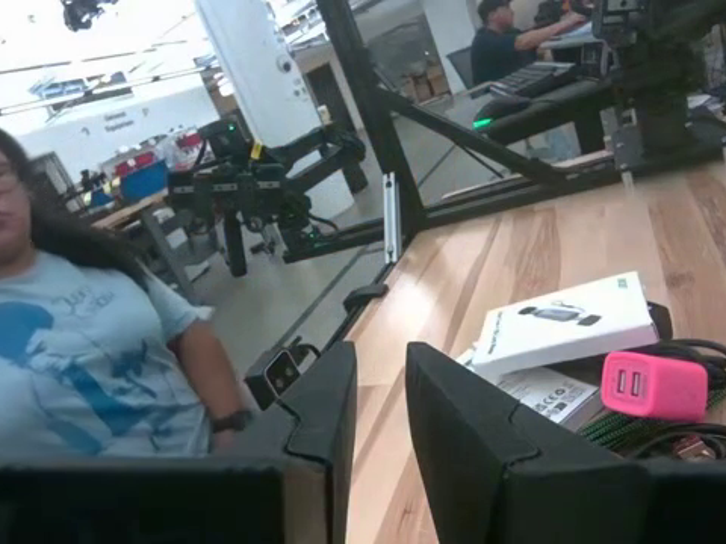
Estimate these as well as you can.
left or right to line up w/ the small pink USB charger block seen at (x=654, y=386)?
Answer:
right
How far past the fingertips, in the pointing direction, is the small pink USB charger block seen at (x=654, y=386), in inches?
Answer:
4.9
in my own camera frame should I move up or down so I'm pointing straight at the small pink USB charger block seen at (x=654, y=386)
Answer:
down
